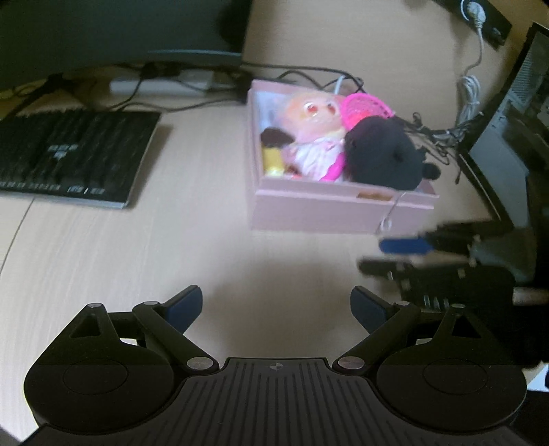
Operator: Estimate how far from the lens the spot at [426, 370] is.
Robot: 51 mm
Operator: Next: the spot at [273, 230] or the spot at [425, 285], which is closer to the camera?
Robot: the spot at [425, 285]
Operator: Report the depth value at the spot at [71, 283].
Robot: 167 mm
